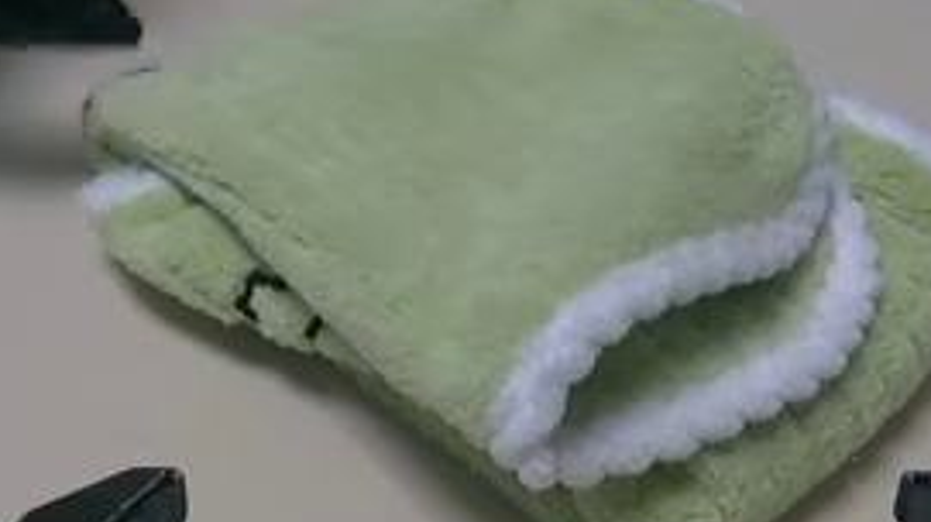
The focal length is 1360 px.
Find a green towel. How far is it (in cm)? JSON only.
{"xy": [530, 187], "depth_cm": 24.0}
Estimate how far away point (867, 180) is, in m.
0.266
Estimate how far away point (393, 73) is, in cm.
27.5
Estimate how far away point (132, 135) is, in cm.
27.4
